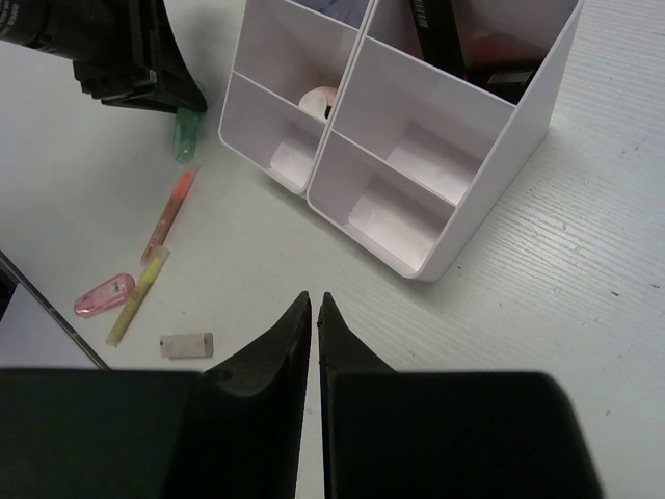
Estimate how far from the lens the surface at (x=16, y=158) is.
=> around 54.6 centimeters
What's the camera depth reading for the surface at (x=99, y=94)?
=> around 34.5 centimeters
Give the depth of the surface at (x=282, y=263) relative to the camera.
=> around 35.9 centimeters
